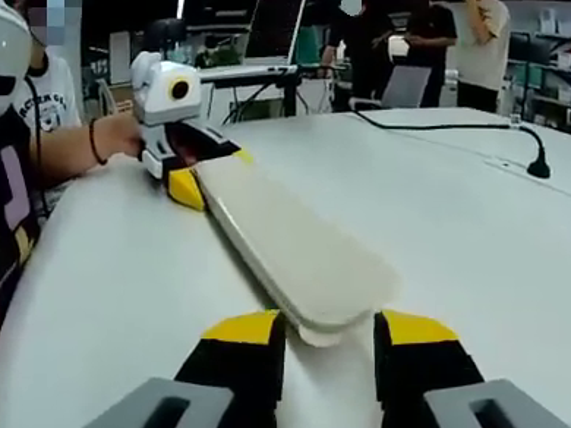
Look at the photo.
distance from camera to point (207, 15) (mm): 4827
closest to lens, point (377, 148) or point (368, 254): point (368, 254)
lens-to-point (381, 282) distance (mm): 149
